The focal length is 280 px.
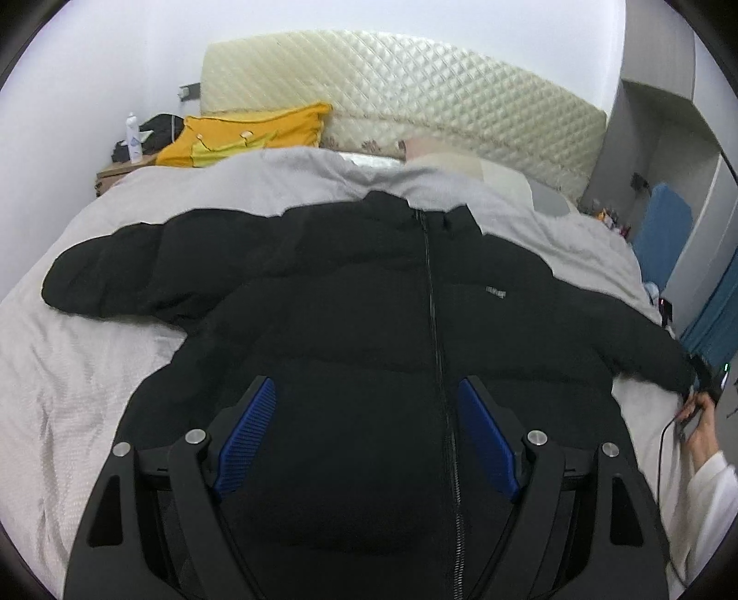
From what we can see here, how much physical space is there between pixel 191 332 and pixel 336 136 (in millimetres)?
952

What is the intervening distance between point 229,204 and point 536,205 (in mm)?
797

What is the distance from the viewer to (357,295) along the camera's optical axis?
0.322 metres

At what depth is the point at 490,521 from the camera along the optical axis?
141 millimetres

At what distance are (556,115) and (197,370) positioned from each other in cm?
129.1

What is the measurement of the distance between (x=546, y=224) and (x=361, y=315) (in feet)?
1.847

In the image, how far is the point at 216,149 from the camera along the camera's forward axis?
0.709 metres

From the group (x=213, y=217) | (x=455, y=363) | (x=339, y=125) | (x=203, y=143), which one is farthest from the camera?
(x=339, y=125)

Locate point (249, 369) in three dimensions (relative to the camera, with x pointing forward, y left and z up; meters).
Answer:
(0.226, 0.101, -0.055)

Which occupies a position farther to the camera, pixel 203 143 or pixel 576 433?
pixel 203 143

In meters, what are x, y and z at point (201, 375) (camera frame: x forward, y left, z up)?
(0.198, 0.134, -0.058)

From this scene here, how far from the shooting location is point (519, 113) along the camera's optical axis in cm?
76.7

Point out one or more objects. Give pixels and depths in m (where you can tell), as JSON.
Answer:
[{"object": "black zipped puffer jacket", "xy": [369, 323], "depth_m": 0.291}, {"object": "grey-covered bed", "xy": [69, 393]}]

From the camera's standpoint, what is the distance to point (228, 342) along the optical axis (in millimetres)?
233

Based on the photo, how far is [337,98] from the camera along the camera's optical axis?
2.733ft

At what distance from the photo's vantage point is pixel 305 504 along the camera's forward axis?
149 mm

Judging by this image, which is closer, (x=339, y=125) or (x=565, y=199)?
(x=565, y=199)

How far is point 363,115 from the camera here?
87.4 cm
